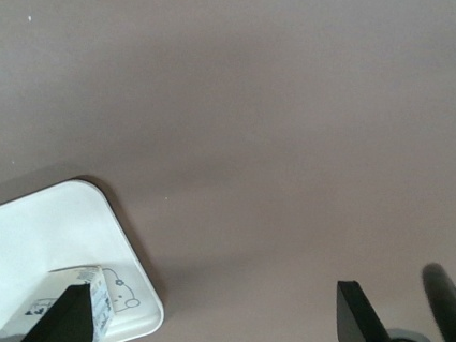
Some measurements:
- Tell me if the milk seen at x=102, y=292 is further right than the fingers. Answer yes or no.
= no
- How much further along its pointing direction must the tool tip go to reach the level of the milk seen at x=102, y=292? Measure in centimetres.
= 30.9
